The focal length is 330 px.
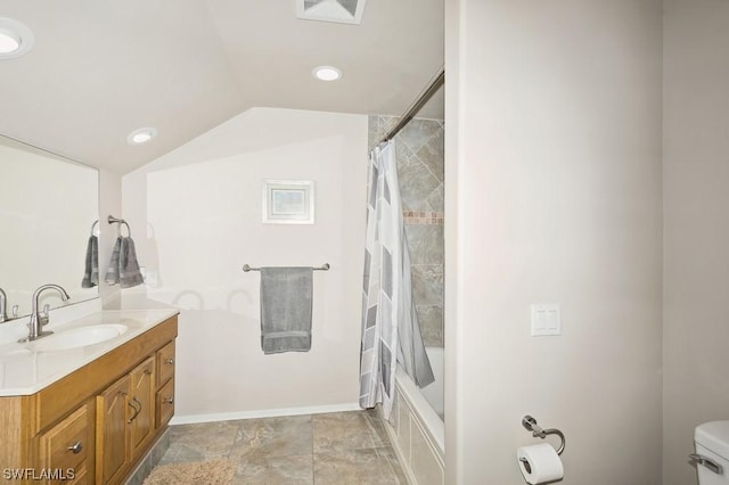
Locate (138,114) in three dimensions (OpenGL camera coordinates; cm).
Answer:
(-129, 73, -187)

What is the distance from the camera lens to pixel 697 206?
113 cm

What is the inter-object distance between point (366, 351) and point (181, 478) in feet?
4.21

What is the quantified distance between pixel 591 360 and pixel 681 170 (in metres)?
0.76

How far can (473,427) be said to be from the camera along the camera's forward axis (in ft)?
3.63

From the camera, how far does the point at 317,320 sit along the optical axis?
105 inches

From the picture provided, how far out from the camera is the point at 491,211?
111cm

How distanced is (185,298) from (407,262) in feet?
5.61

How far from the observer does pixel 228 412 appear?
254 centimetres

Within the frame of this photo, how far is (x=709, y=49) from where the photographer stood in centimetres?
111

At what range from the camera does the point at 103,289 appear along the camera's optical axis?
2.24 meters

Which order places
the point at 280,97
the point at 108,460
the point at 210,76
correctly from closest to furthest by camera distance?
the point at 108,460 < the point at 210,76 < the point at 280,97

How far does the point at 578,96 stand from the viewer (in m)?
1.18

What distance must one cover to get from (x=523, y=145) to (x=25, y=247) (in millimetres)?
2351

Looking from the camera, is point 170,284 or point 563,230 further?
point 170,284

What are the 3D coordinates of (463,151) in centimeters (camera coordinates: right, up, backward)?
(33, 30, -109)

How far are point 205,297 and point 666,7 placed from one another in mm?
2996

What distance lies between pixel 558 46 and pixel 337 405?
8.85 feet

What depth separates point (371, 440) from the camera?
2.28 meters

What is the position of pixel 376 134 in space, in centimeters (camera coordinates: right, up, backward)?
(10, 91, -278)

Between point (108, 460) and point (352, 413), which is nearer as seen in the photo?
point (108, 460)

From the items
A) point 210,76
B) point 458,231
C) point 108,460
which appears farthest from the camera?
point 210,76
